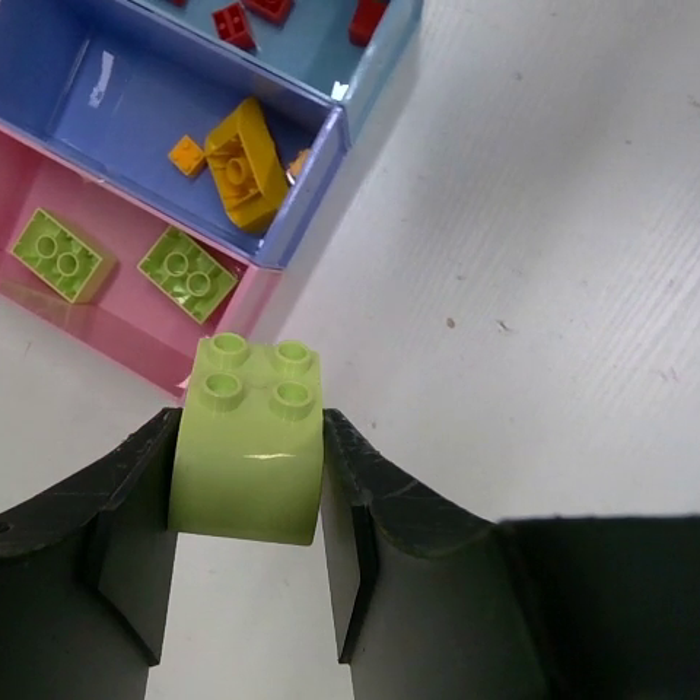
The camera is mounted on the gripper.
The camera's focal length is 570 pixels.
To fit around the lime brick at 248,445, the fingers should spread 30 millimetres.
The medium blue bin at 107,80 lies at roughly 320 millimetres from the camera.
